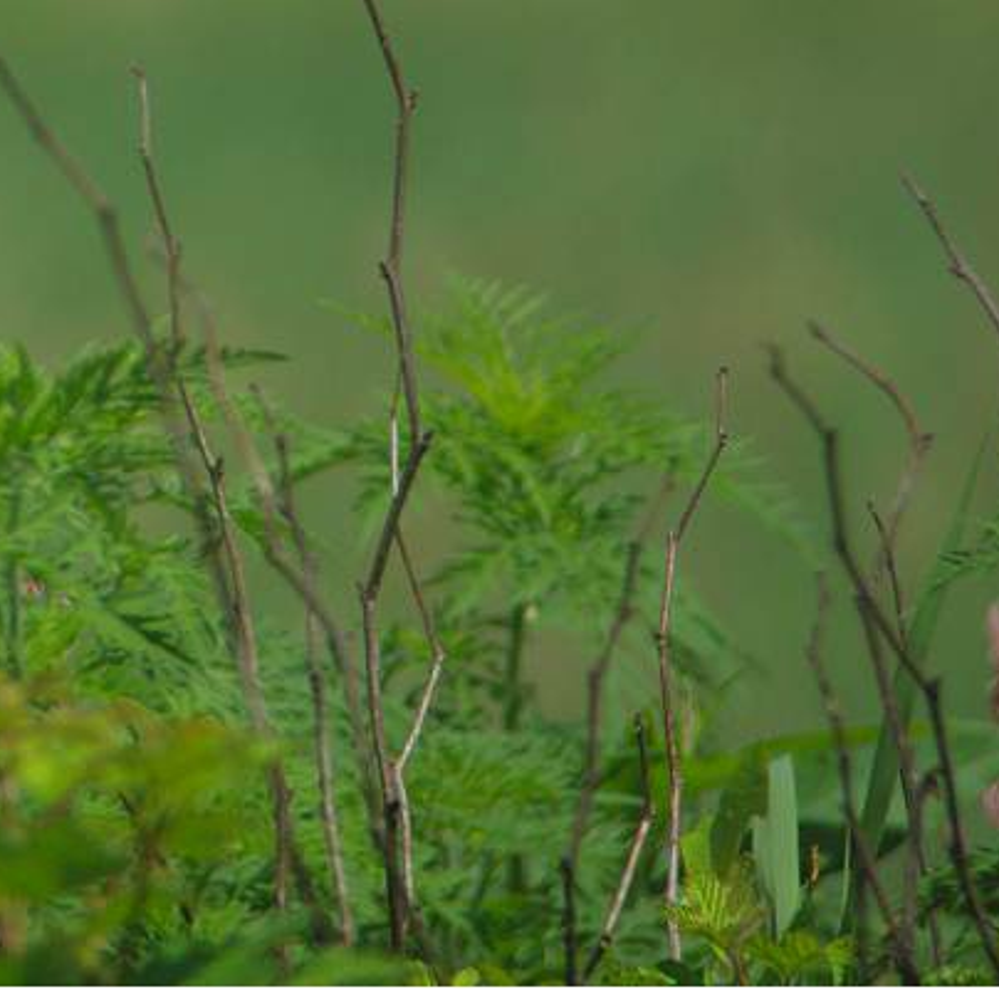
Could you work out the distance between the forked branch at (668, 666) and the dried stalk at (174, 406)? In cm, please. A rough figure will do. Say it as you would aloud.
twenty-two centimetres

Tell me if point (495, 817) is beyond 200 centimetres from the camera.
nope

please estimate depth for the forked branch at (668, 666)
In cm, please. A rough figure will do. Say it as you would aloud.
one hundred thirty-five centimetres

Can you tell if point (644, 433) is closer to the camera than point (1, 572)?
nope

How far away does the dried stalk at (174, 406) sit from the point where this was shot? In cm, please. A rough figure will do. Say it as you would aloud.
one hundred thirty centimetres

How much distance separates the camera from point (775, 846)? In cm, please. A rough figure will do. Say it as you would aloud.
one hundred thirty-three centimetres

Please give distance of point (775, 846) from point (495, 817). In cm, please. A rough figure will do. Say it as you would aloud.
twelve centimetres

